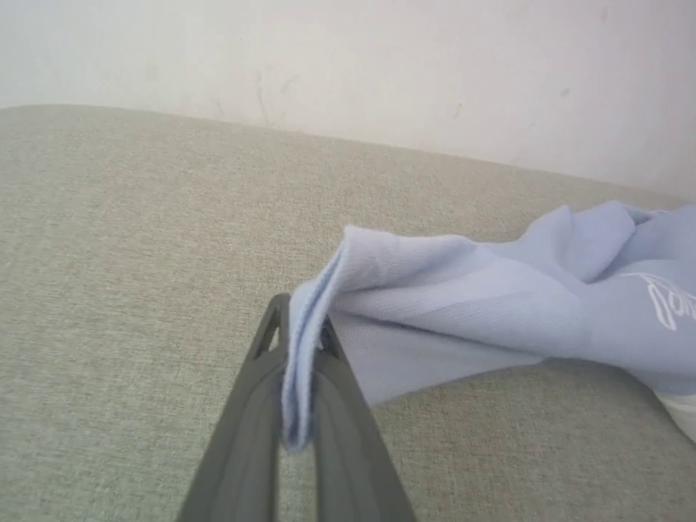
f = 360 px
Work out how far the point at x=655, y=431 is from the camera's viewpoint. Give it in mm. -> 177 mm
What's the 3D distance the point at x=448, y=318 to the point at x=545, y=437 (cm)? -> 7.6 cm
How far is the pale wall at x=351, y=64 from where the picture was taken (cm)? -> 44.8 cm
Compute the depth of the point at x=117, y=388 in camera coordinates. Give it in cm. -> 13.8 cm
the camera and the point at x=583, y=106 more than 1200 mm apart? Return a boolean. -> false
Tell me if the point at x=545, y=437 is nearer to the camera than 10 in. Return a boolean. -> true
